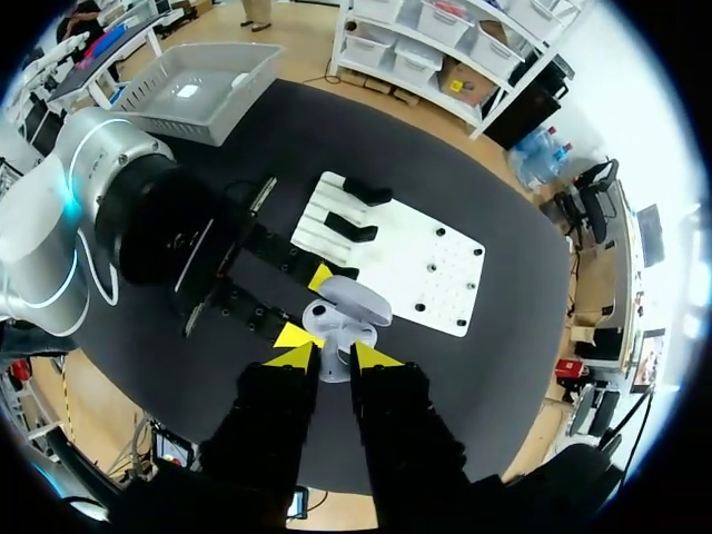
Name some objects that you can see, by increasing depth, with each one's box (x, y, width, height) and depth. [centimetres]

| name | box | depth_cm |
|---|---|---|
| white plastic board | [291, 171, 195, 166] | 32.9 |
| cardboard box | [438, 58, 58, 48] | 110.1 |
| white storage shelf | [338, 53, 144, 74] | 127.2 |
| cardboard box | [338, 69, 29, 18] | 131.4 |
| cardboard box | [364, 78, 29, 17] | 132.2 |
| cardboard box | [393, 88, 28, 18] | 133.7 |

